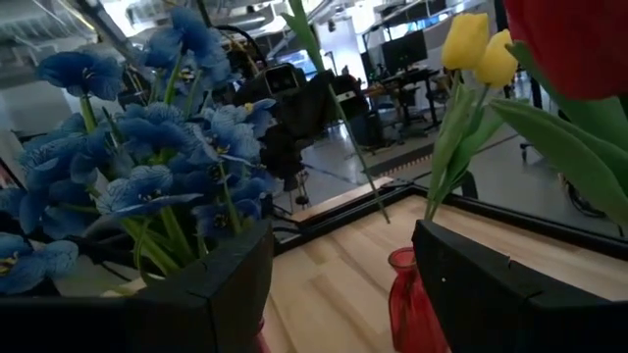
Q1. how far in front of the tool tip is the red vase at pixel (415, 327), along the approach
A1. About 15.0 cm.

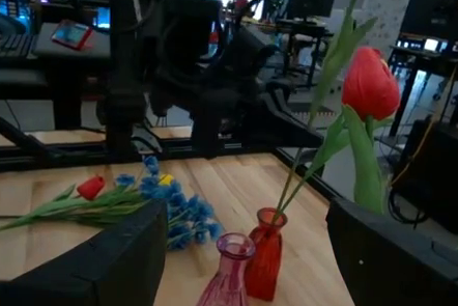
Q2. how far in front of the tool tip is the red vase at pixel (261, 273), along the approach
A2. About 23.5 cm.

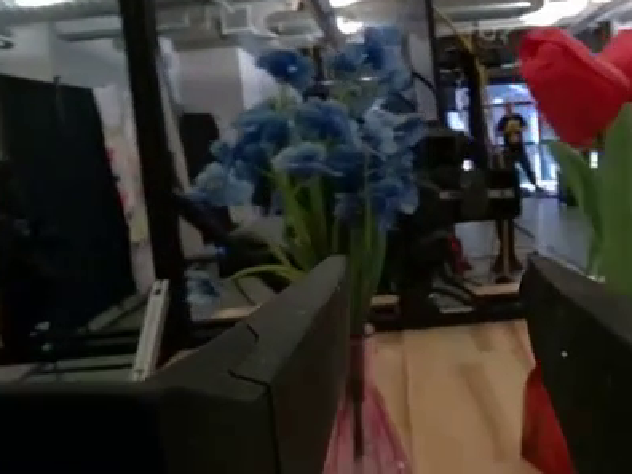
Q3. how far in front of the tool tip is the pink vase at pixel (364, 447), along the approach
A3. About 18.2 cm.

